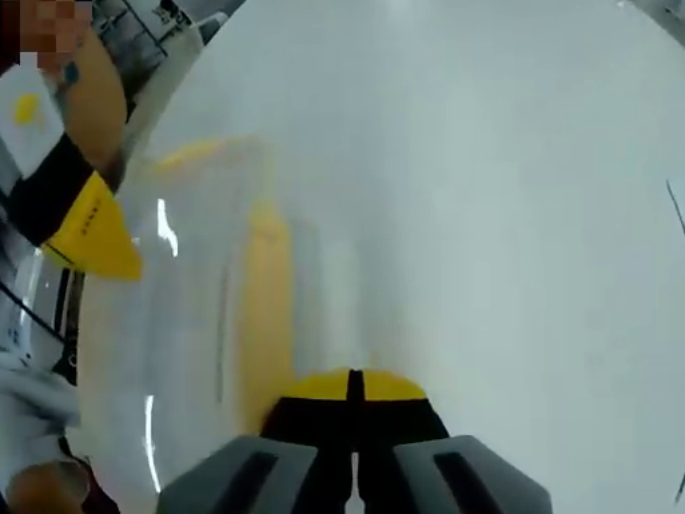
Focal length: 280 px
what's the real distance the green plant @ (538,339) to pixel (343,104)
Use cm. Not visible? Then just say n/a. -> n/a
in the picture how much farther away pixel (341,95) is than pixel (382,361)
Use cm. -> by 7.7 cm
